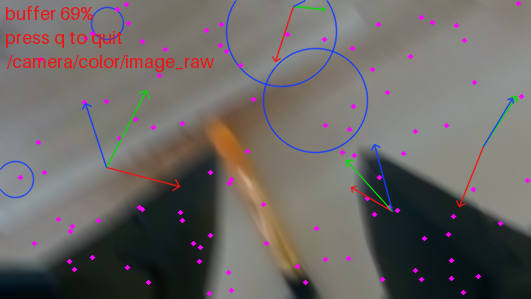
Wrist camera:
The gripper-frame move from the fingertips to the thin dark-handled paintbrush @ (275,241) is 0.1cm left, 4.2cm down and 3.0cm forward.
